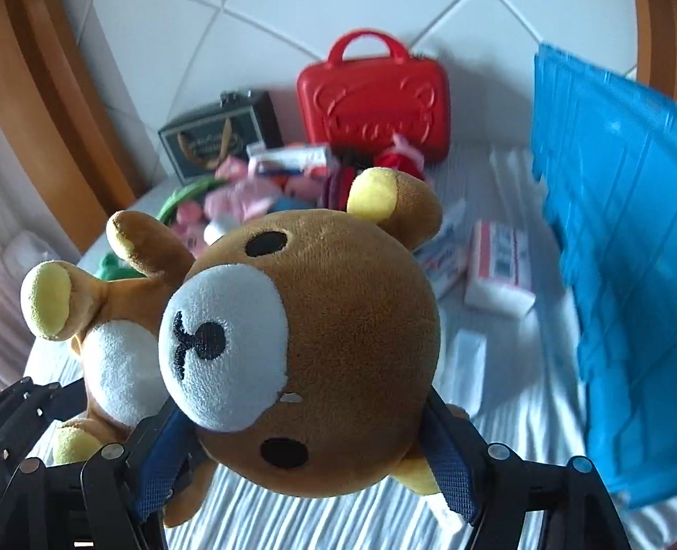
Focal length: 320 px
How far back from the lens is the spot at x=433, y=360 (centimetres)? 8.7 cm.
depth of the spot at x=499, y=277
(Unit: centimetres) 34.9 cm.
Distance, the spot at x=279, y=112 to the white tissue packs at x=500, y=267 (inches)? 25.4 in.
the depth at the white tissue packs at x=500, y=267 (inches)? 14.1 in.
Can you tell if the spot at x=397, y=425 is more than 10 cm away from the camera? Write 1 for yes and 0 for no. 0
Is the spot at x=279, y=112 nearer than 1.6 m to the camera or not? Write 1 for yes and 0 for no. 1
